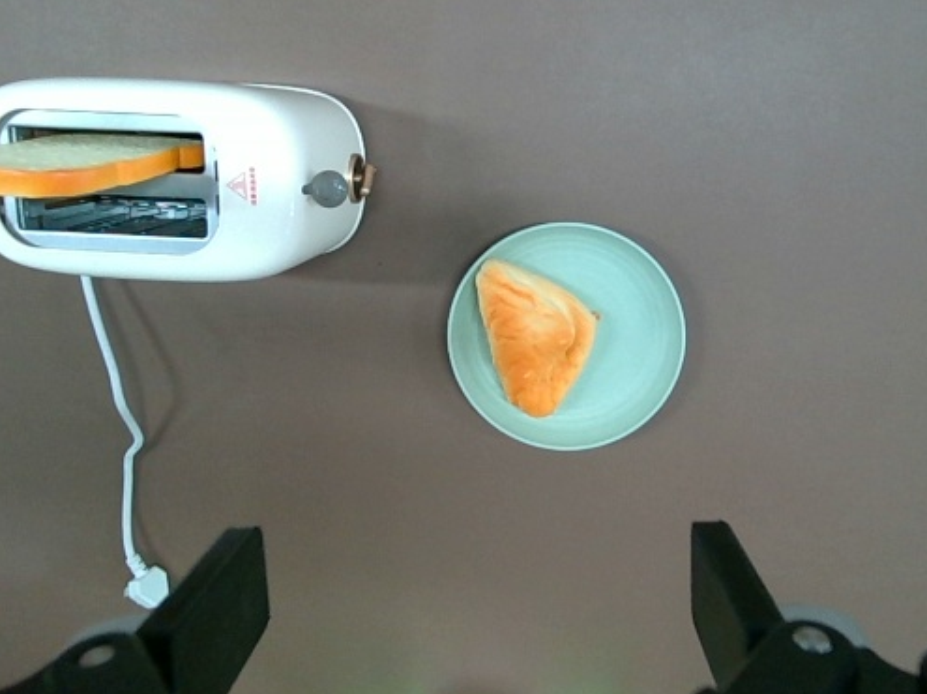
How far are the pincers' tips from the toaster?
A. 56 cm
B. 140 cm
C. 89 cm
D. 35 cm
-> D. 35 cm
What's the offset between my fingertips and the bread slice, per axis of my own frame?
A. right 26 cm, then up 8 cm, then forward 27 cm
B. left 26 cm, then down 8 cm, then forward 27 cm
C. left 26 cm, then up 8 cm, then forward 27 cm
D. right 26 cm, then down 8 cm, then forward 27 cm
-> C. left 26 cm, then up 8 cm, then forward 27 cm
